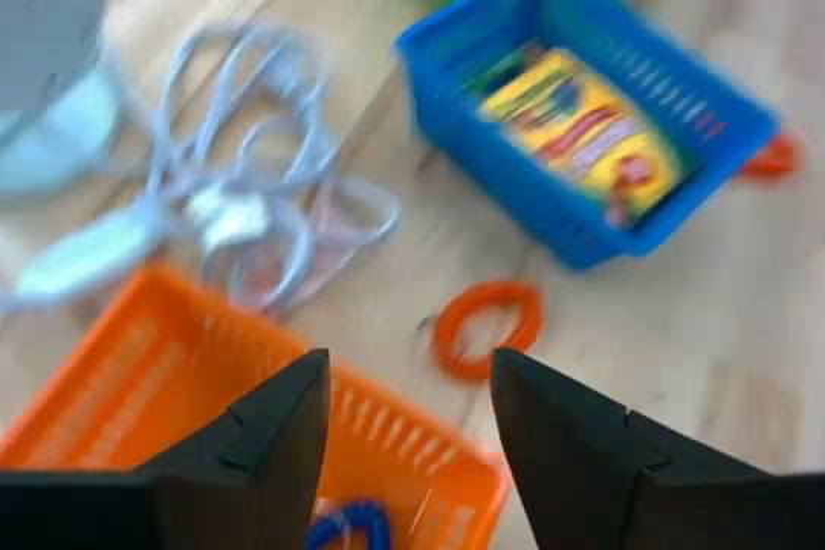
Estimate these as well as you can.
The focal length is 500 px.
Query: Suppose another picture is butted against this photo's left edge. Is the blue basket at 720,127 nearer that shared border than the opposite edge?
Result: no
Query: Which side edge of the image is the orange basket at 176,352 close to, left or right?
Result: left
